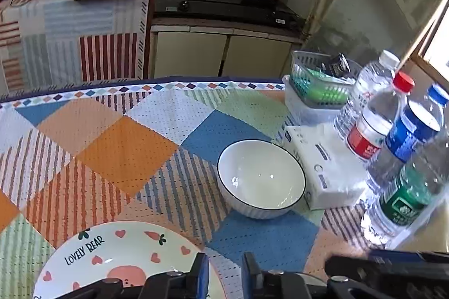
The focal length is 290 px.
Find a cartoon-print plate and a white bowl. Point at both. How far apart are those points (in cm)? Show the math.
Cartoon-print plate: at (130, 253), depth ≈ 30.6 cm
White bowl: at (260, 178), depth ≈ 40.5 cm
Gap in the image plane ≈ 17.6 cm
Depth gap = 40.5 - 30.6 = 9.9 cm
Straight-line distance = √(gap in the image plane² + depth gap²) = √(17.6² + 9.9²) = 20.2 cm
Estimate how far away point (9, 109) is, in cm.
44.1
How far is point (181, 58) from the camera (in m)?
1.215
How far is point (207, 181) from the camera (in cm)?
42.1
